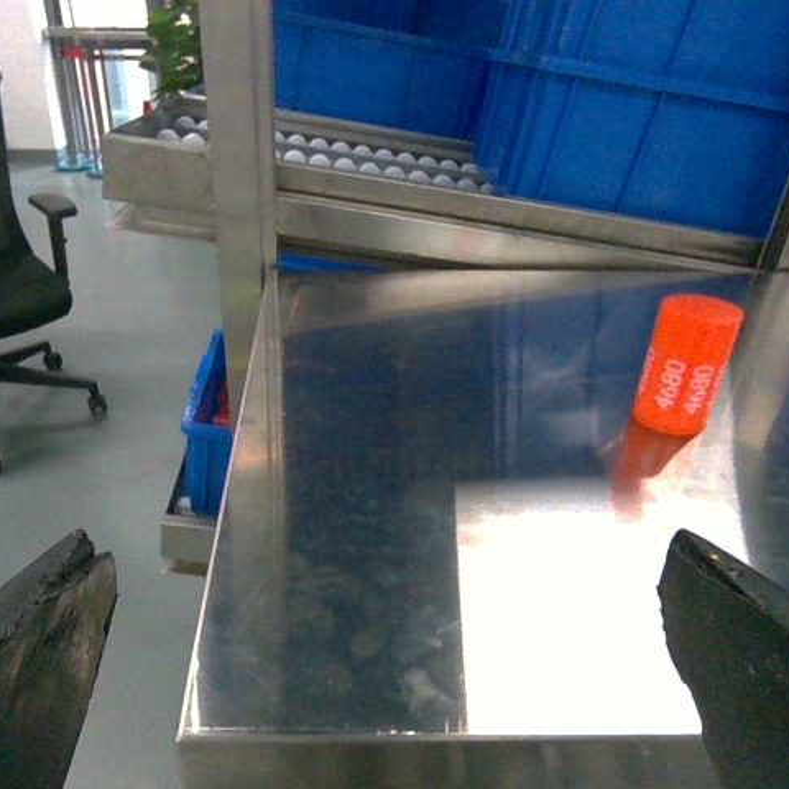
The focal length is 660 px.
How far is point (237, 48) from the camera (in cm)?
61.8
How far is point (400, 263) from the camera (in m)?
0.770
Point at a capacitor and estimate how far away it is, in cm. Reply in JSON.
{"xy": [686, 364], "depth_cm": 41.7}
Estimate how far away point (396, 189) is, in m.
0.753
